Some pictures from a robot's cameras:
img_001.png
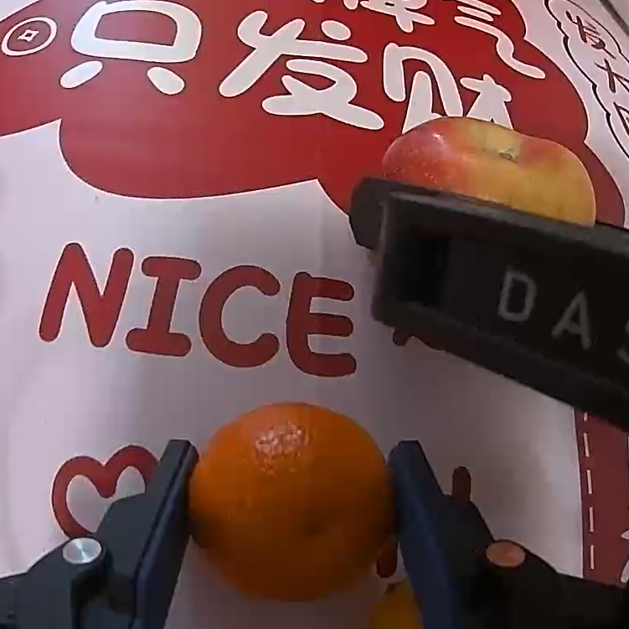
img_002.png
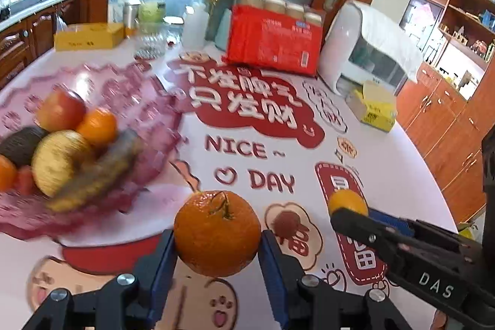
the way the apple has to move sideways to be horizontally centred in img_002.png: right.
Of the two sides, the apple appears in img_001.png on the right.
